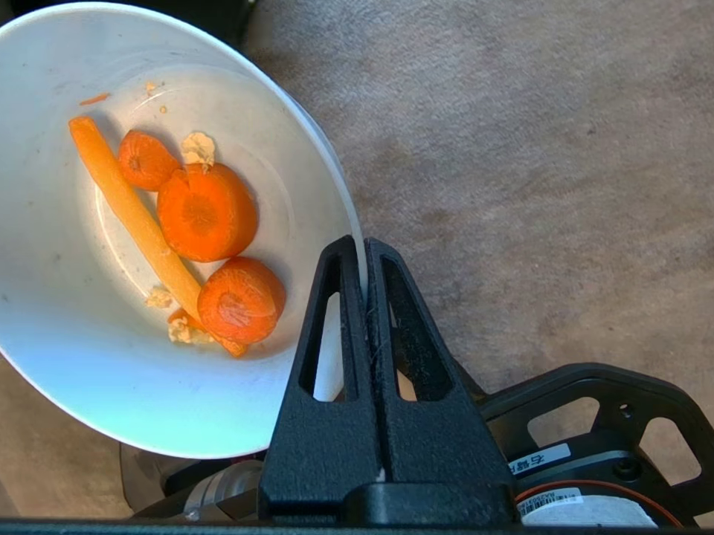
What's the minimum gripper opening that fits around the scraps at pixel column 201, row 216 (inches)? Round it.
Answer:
I'd say 1 in.
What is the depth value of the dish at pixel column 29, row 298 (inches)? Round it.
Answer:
Roughly 6 in from the viewpoint.
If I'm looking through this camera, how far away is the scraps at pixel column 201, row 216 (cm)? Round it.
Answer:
14 cm from the camera.
